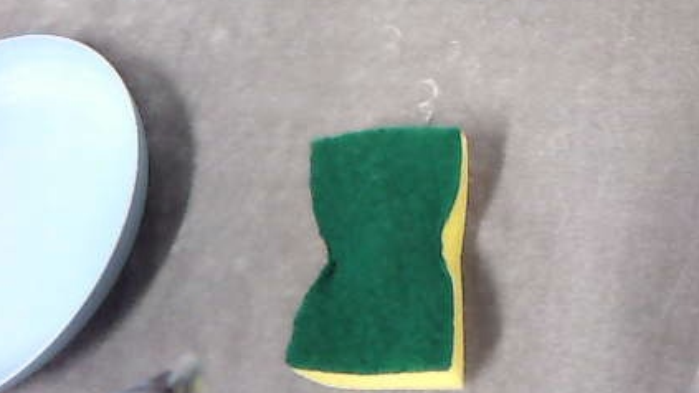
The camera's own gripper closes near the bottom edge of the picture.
[request] How far laterally do the gripper fingers have to travel to be aligned with the sponge at (440,378) (cm)?
[reply] Left by 0.4 centimeters.
[request] In this picture, how far from the camera is the sponge at (440,378) (cm)?
[reply] About 27.4 centimeters.
